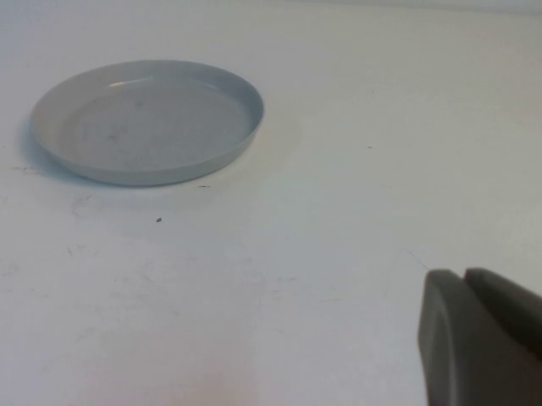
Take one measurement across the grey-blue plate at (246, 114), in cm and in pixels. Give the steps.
Real span ~ 16.2 cm
Edges: (30, 123), (259, 123)
Apparent span = 259 - 30 = 229 px
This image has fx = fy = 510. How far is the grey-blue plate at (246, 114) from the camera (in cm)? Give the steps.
Distance from the camera = focal length * real span / apparent span = 510 * 16.2 / 229 = 36.1 cm
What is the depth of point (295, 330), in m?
0.26
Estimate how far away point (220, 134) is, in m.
0.38
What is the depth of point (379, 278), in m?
0.28
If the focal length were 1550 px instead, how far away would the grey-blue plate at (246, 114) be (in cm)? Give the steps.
Distance from the camera = focal length * real span / apparent span = 1550 * 16.2 / 229 = 109.7 cm
